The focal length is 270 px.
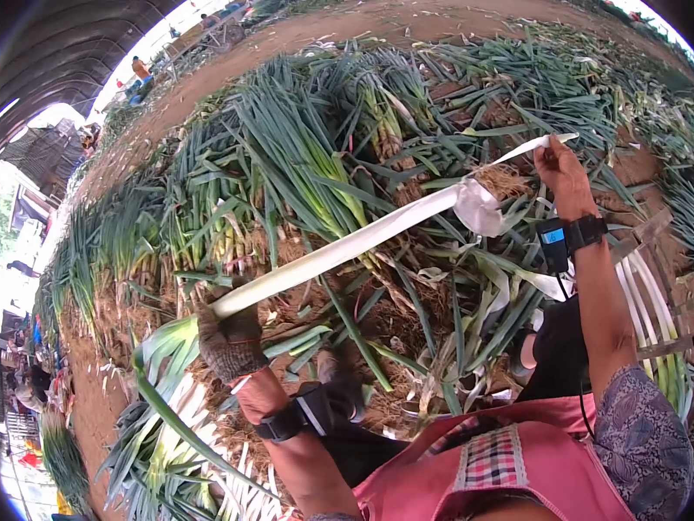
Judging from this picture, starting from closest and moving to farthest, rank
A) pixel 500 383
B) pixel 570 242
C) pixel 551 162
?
pixel 570 242, pixel 551 162, pixel 500 383

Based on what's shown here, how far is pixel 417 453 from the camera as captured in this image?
0.324 meters

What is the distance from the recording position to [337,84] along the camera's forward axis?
1.091 m

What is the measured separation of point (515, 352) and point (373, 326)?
1.380 ft

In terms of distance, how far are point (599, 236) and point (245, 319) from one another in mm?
455

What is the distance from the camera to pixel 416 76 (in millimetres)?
1097

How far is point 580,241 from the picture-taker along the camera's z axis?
0.240 m

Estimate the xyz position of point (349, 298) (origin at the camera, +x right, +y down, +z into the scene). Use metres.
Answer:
(0.009, 0.114, 0.803)

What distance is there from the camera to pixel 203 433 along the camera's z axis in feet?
2.344

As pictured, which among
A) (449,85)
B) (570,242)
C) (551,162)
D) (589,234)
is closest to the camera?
(589,234)

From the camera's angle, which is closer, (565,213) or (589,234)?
(589,234)

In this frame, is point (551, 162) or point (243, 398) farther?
point (551, 162)

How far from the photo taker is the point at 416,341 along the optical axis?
69.4 centimetres

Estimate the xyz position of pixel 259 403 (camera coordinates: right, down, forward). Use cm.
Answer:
(-10.0, 16.1, 26.0)

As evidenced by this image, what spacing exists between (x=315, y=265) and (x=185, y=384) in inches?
33.23

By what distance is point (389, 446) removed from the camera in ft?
1.100

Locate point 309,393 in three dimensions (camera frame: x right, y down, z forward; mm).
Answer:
(-45, 153, 280)

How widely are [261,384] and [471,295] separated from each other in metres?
0.610

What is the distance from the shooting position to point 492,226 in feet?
1.215

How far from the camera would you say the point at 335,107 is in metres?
1.056

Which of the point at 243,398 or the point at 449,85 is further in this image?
the point at 449,85

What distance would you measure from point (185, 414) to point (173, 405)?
0.060 meters

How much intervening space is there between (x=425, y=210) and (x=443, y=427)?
0.338m
